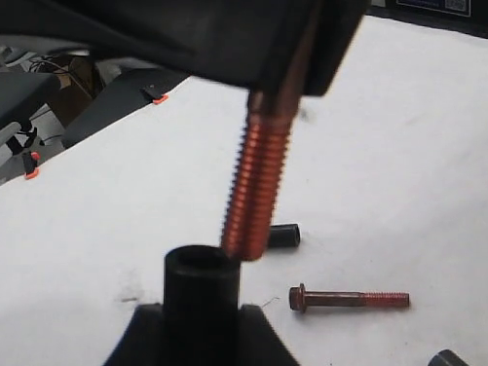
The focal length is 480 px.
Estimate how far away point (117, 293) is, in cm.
39.4
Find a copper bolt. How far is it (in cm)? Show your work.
Pixel: (302, 299)
Opposite edges: (290, 297), (403, 307)
Apparent span = sqrt((403 - 290)^2 + (307 - 297)^2) = 113 px
Actual span: about 6.9 cm
Distance from the camera = focal length * actual span / apparent span = 480 * 6.9 / 113 = 29.3 cm
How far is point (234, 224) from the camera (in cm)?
9.1
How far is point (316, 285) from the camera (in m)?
0.334
